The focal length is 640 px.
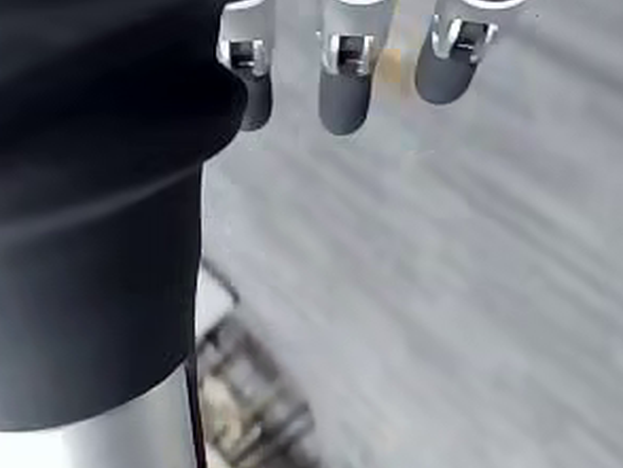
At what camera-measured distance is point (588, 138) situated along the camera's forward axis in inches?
43.72

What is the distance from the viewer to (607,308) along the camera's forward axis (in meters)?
1.368

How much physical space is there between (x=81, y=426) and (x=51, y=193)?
60 millimetres

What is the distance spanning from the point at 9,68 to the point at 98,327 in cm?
3.3

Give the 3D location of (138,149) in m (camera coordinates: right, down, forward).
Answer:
(-0.017, -0.008, 0.061)

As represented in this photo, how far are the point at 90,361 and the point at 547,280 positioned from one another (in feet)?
4.850

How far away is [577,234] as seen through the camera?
4.219 feet

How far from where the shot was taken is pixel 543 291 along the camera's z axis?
1494mm

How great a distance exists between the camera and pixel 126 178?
0.061 meters

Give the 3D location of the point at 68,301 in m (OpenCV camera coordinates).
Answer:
(-0.026, 0.007, 0.066)

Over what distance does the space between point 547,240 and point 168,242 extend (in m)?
1.380

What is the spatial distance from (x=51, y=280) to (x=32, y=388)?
0.022 meters

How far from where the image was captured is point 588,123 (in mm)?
1089

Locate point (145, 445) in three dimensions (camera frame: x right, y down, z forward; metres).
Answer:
(-0.030, 0.038, 0.111)

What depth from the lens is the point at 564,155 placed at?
117.1 cm

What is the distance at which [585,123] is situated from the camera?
1.093m

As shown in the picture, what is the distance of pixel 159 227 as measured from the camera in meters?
0.072

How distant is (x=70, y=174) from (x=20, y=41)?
1.2 cm
